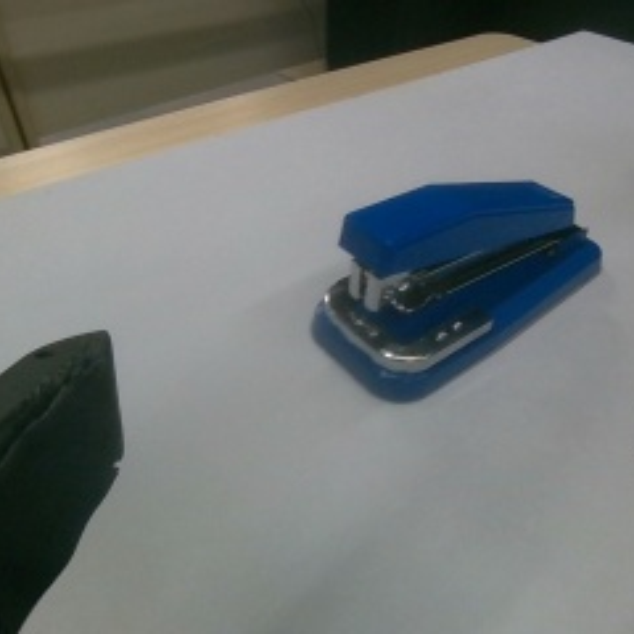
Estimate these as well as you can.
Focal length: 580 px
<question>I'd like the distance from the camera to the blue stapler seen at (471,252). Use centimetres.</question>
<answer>20.7 centimetres.</answer>
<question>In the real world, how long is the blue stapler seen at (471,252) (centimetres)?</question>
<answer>11.5 centimetres.</answer>
